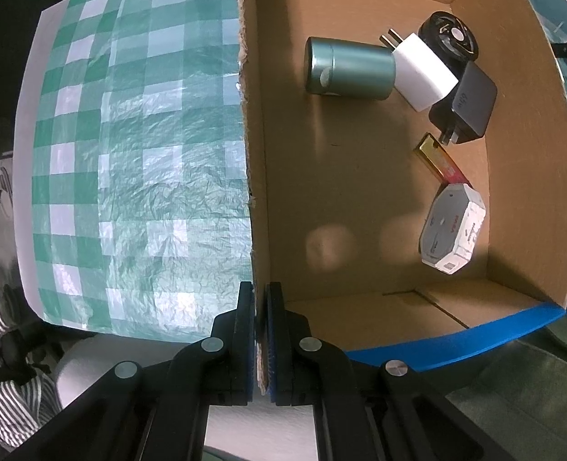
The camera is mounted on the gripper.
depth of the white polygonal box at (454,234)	17.2 cm
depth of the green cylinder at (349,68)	16.2 cm
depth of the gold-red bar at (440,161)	20.6 cm
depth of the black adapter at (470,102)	17.1 cm
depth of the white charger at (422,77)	16.3 cm
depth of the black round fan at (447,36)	17.5 cm
